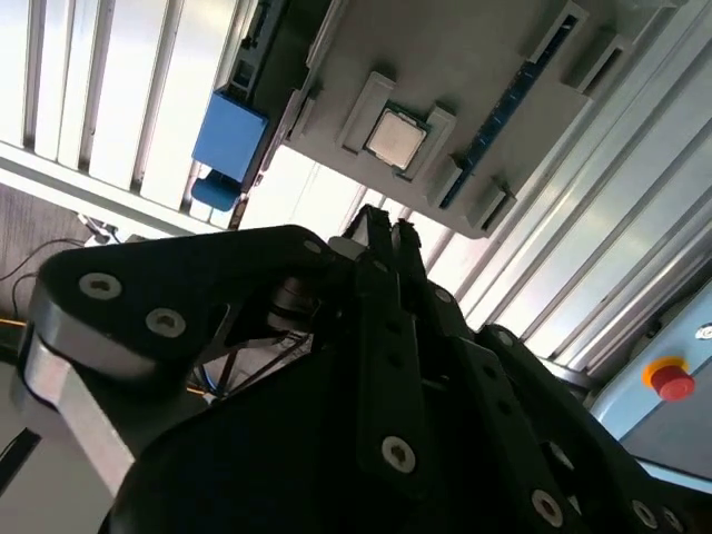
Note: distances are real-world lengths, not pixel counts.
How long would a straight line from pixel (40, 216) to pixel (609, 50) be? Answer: 1.518 m
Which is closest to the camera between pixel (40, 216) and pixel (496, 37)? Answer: pixel (496, 37)
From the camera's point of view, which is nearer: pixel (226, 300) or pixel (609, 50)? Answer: pixel (226, 300)
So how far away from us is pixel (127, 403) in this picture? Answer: 0.067 m
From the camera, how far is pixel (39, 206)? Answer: 1.297 m
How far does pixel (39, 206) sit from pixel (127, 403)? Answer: 1.535 m
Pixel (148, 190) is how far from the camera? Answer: 0.344 m
